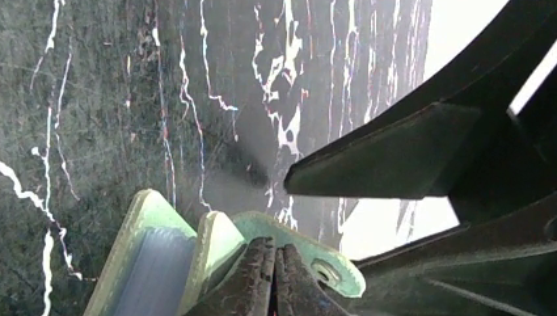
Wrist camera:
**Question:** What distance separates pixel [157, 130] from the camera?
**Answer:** 0.141 metres.

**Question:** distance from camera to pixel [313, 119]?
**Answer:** 0.271 metres.

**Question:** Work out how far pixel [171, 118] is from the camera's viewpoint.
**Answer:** 0.146 metres.

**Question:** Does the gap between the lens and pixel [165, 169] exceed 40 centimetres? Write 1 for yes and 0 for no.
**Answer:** 0

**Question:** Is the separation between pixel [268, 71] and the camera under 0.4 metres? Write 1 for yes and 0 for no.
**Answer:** 1

